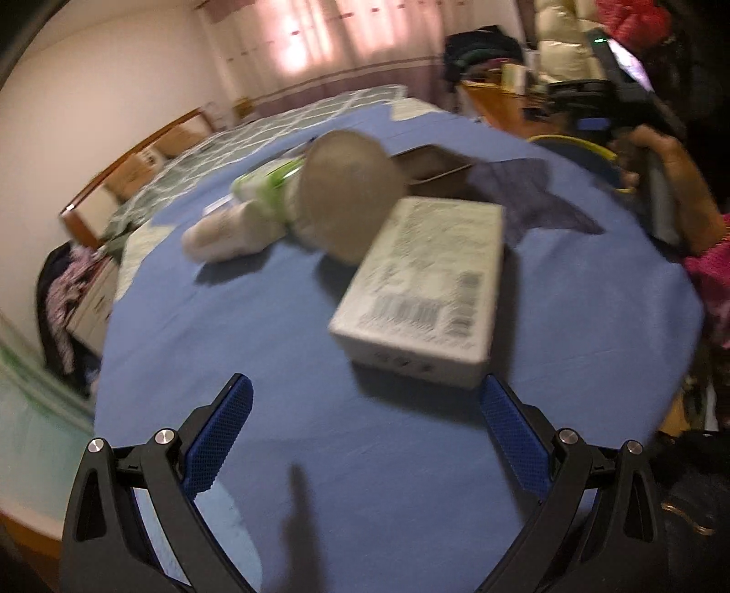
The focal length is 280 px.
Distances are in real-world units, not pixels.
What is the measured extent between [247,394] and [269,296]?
0.114 metres

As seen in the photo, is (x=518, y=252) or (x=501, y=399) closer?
(x=501, y=399)

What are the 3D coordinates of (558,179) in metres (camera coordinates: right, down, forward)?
(0.211, -0.131, 0.225)

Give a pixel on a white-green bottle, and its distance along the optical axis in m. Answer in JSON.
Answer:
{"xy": [274, 182], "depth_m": 0.224}

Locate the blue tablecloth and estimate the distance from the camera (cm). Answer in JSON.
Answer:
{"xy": [274, 329], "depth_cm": 18.6}

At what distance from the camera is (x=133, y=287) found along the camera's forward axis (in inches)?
11.76

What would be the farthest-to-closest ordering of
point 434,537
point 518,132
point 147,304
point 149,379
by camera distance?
1. point 518,132
2. point 147,304
3. point 149,379
4. point 434,537

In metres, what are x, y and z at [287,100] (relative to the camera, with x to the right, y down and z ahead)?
(-0.898, -2.426, 2.670)

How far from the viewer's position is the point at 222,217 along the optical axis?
21.9cm

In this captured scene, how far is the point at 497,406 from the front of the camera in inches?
3.60

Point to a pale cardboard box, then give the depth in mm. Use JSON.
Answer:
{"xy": [424, 292], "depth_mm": 124}

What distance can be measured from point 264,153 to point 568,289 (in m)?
0.476

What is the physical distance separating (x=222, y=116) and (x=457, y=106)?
2758 millimetres

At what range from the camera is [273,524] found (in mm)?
104

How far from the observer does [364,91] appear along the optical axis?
1848mm

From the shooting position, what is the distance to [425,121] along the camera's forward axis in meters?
0.388

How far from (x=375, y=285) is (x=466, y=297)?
4.3 centimetres

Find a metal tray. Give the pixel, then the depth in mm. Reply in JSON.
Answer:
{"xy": [434, 166], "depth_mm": 236}

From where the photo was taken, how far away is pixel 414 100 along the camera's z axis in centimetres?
45.9

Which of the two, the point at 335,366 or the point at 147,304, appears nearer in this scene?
the point at 335,366

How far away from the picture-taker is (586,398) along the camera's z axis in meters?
0.105
